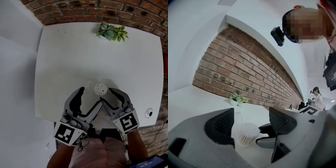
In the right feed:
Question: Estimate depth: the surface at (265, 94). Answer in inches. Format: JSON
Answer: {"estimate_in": 25.9}

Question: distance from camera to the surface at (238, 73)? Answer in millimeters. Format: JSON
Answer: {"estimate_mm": 454}

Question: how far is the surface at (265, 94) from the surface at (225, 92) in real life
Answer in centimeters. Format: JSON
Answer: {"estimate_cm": 49.4}

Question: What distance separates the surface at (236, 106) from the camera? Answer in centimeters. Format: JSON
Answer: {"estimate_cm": 35.4}

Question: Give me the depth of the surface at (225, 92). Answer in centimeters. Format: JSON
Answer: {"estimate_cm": 42.0}

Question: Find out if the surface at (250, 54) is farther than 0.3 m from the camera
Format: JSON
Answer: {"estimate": true}

